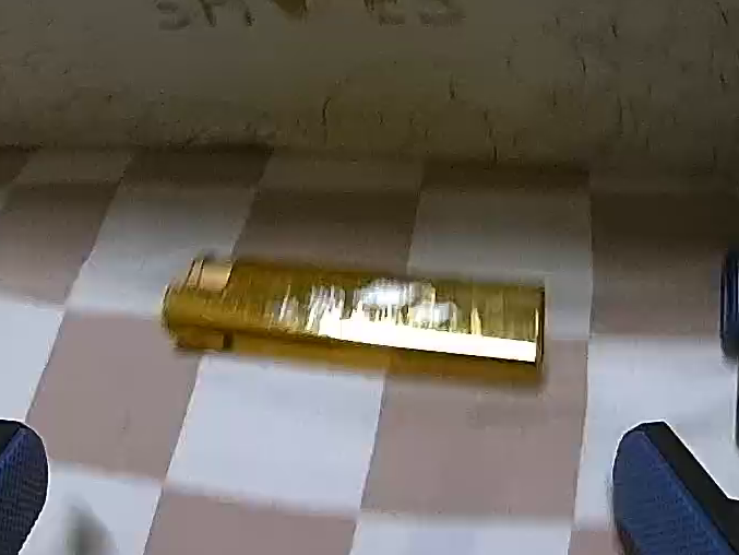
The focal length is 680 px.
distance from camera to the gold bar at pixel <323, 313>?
13.3 centimetres
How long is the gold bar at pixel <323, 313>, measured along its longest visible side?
7.8 centimetres
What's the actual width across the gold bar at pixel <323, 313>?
1.9 centimetres
